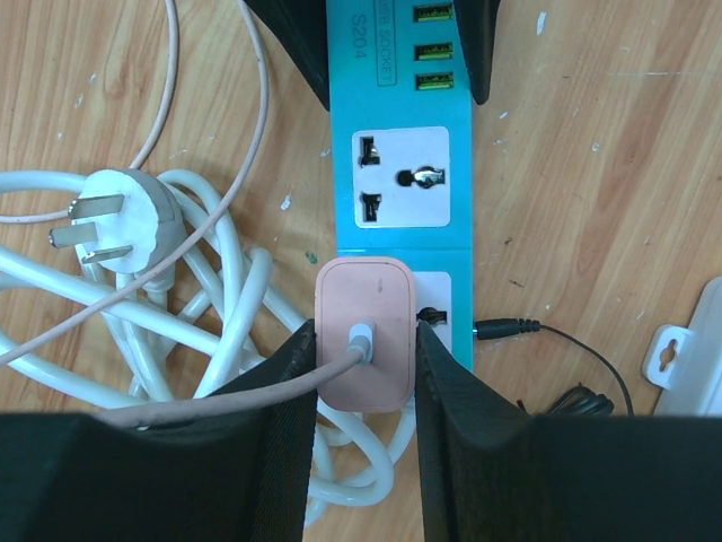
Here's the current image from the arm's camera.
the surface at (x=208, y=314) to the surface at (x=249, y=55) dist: 109 mm
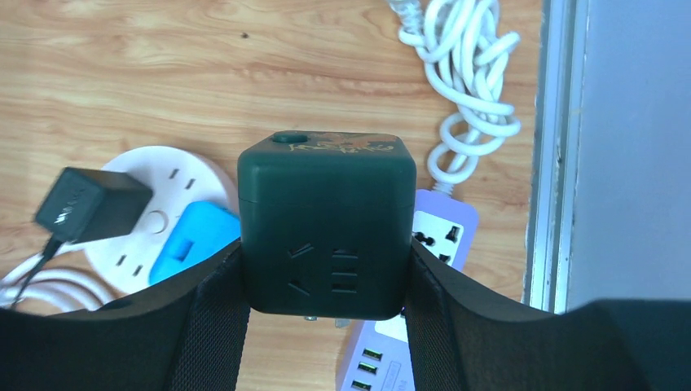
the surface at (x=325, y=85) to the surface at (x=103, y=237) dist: 173 mm
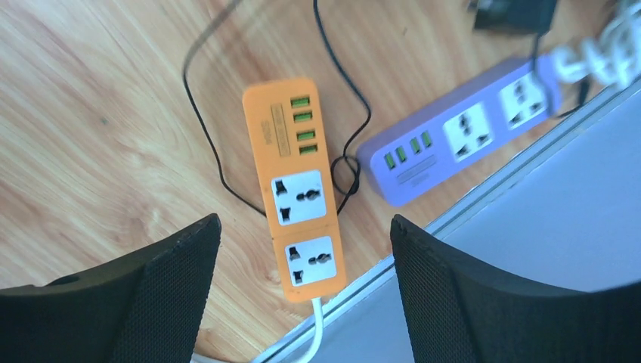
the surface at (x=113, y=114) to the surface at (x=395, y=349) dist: 289 mm
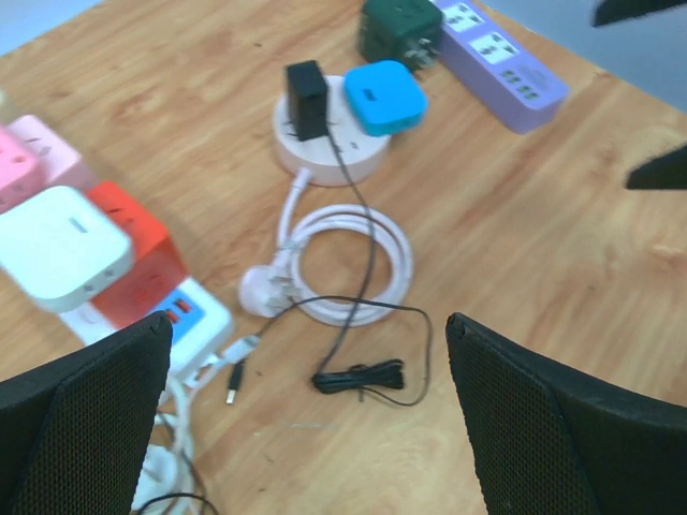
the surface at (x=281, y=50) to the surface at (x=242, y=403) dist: 345 mm
